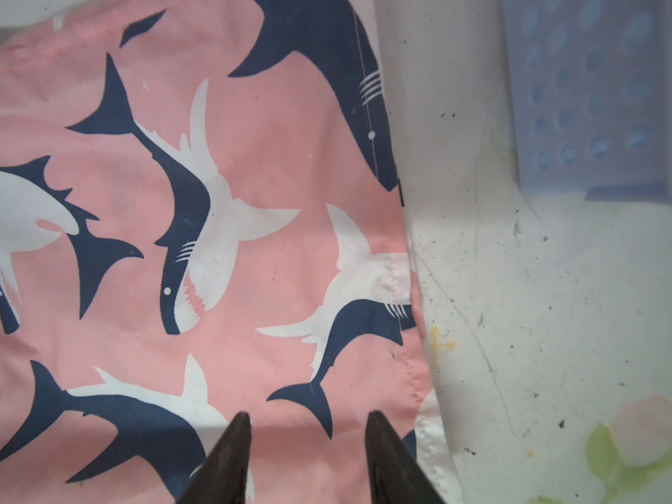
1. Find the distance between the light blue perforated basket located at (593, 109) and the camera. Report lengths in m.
about 0.120 metres
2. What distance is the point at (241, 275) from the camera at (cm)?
about 17.4 centimetres
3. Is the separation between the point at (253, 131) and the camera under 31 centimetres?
yes
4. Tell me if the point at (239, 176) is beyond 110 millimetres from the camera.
yes
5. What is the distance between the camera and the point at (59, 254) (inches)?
about 6.6 inches
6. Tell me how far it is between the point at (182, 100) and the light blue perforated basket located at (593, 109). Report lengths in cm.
about 19.4 centimetres
